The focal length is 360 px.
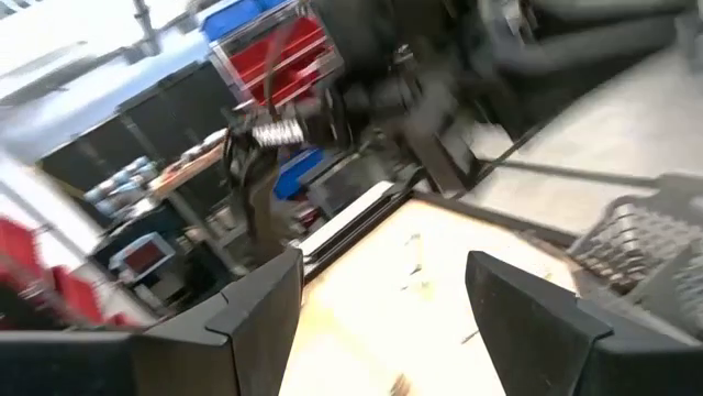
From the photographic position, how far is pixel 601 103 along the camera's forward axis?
2.371 metres

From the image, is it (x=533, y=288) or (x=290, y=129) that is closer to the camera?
(x=533, y=288)

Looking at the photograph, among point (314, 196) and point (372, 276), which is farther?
point (314, 196)

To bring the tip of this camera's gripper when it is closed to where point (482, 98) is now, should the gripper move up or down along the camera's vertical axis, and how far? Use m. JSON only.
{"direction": "up", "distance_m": 0.075}

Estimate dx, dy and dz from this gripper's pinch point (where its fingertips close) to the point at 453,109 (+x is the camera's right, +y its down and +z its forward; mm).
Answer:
(47, -70, 94)

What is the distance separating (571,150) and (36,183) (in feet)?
14.765

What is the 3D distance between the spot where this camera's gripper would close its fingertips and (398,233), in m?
0.682

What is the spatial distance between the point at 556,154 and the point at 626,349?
97.38 inches

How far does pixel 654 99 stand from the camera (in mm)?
2124

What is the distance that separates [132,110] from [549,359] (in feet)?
13.579

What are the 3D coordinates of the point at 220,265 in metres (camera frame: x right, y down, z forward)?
(-1.044, 0.516, 2.781)

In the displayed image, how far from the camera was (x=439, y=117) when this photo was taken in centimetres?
20.1

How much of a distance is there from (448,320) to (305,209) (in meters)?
2.432

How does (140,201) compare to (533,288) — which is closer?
(533,288)

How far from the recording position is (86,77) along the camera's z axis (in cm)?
348.6

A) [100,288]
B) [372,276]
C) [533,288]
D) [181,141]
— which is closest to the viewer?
[533,288]

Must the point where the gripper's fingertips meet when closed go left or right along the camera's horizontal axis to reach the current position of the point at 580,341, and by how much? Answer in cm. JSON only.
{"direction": "right", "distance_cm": 2.8}

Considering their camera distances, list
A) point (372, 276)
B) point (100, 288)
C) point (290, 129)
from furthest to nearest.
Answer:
point (100, 288)
point (372, 276)
point (290, 129)

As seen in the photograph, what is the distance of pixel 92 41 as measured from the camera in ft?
11.338

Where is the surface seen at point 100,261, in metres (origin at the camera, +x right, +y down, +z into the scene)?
(-1.679, 0.407, 2.337)

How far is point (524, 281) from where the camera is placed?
0.082 metres

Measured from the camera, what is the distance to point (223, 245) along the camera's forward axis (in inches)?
109.91

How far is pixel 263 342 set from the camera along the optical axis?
71mm

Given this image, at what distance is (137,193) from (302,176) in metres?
1.143

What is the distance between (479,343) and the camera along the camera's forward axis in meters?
0.473

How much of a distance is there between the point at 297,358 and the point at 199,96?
355.0 cm

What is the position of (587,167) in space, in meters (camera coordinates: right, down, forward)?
(1.287, -0.177, 1.938)
